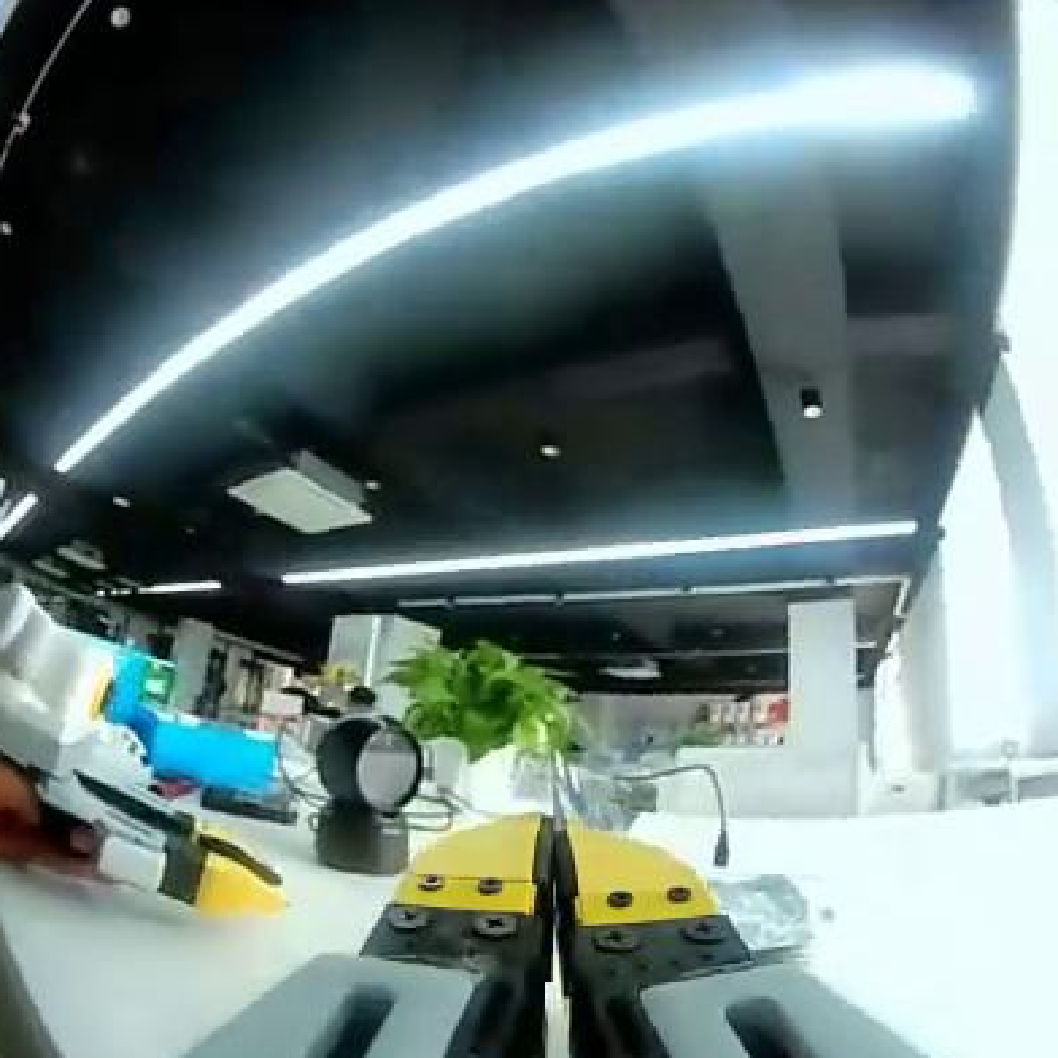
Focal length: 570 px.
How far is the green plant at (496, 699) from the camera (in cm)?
104.1
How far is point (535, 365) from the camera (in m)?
2.888
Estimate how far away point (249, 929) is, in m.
0.208
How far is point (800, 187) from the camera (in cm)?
172.6
